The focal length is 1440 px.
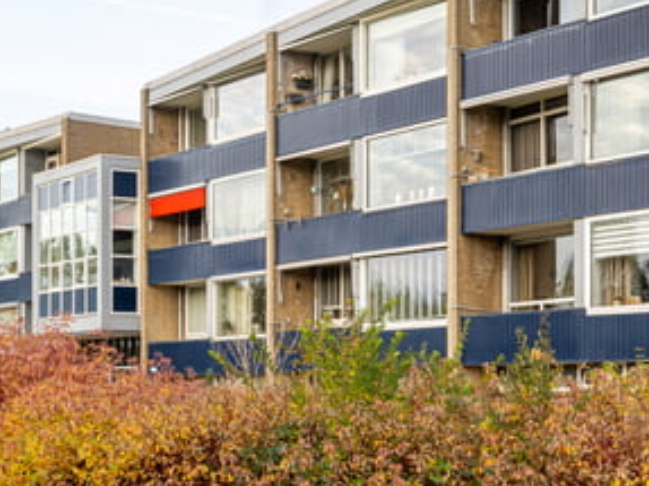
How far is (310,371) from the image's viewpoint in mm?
19613

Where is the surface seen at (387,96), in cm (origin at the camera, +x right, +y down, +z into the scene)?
(153, -357, 3492)

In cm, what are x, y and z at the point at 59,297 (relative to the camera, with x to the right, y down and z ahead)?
(-962, 198, 5203)

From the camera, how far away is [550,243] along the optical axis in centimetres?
3156

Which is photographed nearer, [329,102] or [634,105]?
[634,105]

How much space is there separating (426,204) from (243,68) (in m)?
11.7

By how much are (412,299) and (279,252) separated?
652cm

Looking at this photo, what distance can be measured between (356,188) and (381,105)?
2.28 m

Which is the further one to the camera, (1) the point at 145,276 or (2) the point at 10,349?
(1) the point at 145,276

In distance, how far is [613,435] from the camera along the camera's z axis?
13.8 m

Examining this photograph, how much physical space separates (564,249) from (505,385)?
1483 cm

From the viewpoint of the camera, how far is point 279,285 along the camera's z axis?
39782mm

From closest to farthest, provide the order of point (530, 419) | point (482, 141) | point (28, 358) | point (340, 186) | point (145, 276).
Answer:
point (530, 419)
point (28, 358)
point (482, 141)
point (340, 186)
point (145, 276)

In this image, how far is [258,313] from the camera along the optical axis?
4122 centimetres

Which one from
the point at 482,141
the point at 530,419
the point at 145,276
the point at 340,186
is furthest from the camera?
the point at 145,276

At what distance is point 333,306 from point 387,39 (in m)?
7.59

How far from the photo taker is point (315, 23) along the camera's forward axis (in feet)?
126

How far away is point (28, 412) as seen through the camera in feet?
67.2

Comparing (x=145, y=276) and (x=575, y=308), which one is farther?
(x=145, y=276)

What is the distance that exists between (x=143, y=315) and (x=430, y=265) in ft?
50.2

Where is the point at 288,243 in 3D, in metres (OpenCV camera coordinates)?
(-0.99, 0.00, 39.09)

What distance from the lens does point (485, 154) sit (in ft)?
106

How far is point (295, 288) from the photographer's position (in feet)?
131
